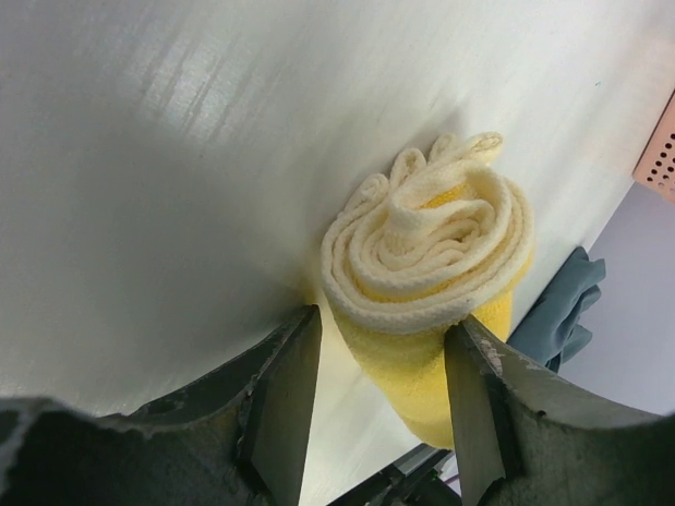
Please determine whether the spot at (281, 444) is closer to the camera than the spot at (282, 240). Yes.
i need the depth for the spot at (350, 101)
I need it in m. 0.112 m.
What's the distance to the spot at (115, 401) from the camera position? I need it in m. 0.109 m.
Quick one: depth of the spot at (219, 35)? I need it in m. 0.080 m.
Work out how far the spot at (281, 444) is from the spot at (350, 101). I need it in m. 0.077 m.
